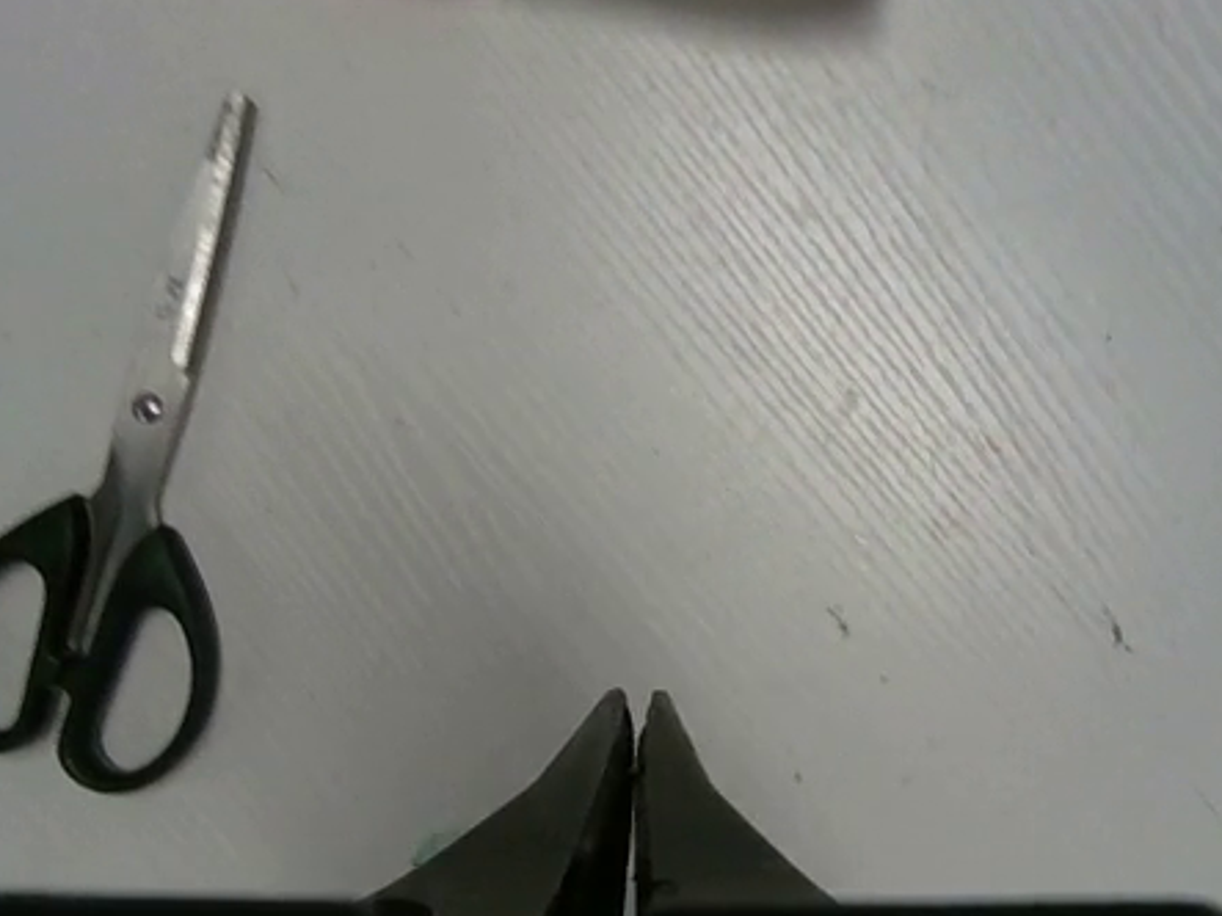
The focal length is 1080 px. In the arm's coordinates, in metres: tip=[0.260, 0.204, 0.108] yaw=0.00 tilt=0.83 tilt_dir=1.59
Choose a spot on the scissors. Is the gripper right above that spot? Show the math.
Scissors: pixel (103, 550)
Going straight down, the gripper lands at: (666, 645)
Error right in the image: about -0.127 m
Error up in the image: about 0.021 m
Image right, in the arm's axes = (cos(yaw), sin(yaw)) = (cos(0.00), sin(0.00)) = (1.000, 0.000)
Image up, in the arm's axes = (-sin(yaw), cos(yaw)) = (0.000, 1.000)
Move = error right * image right + error up * image up = -0.127 * (1.000, 0.000) + 0.021 * (0.000, 1.000) = (-0.127, 0.021) m
Target = tip + move = (0.260, 0.204) + (-0.127, 0.021) = (0.133, 0.225) m
Length of the move = sqrt((-0.127)^2 + 0.021^2) = 0.129 m
Lined up (within 0.02 m)? 0.129 >= 0.02, so no
